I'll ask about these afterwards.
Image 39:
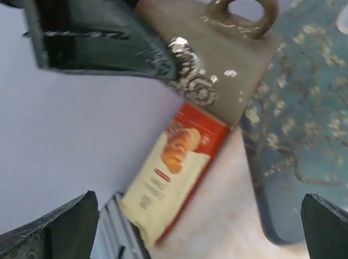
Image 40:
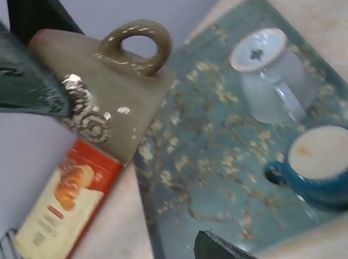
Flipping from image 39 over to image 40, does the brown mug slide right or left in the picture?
Left.
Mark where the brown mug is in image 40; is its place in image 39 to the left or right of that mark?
Right.
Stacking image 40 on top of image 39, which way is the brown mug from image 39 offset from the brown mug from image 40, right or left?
Right.
